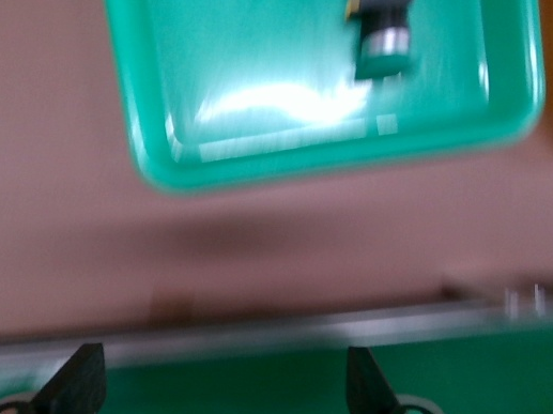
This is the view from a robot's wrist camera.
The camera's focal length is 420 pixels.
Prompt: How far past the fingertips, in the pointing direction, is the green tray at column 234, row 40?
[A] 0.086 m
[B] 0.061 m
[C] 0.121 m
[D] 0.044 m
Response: [C]

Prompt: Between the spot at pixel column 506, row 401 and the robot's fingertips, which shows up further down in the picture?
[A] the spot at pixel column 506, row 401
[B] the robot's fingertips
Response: [A]

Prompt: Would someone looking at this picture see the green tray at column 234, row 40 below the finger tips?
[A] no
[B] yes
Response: [A]

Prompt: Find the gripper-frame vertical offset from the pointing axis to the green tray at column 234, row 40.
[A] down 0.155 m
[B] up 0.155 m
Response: [B]

